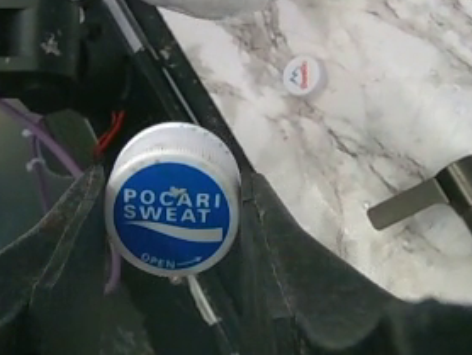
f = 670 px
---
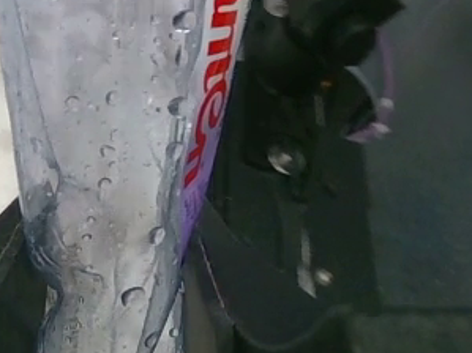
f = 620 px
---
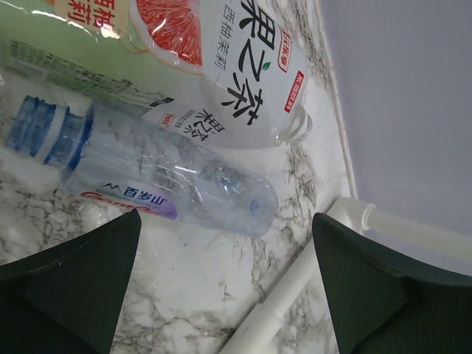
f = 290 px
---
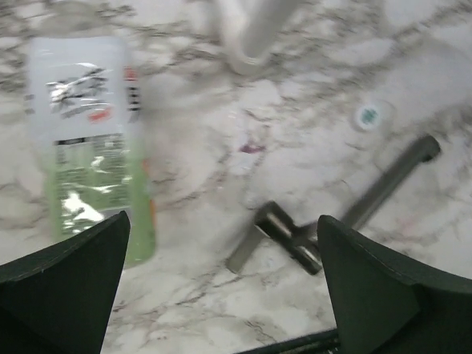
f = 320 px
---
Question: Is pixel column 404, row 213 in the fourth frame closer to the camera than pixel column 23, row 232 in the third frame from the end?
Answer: No

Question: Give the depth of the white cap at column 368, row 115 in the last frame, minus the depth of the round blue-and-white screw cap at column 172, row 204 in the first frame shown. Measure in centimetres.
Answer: 19.7 centimeters

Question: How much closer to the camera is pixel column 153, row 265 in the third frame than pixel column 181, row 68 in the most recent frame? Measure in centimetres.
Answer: 7.0 centimeters

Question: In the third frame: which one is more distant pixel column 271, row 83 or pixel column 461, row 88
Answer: Pixel column 461, row 88

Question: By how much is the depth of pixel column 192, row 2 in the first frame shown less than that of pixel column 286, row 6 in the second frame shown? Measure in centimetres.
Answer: 28.3 centimeters

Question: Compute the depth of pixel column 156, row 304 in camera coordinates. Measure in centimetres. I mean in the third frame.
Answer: Approx. 24.3 centimeters

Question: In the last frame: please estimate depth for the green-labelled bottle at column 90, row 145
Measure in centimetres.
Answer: Approx. 22.5 centimeters

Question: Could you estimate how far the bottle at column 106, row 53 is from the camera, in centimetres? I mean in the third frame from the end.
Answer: Approx. 8.8 centimeters

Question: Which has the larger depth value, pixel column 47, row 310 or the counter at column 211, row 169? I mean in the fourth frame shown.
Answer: The counter at column 211, row 169

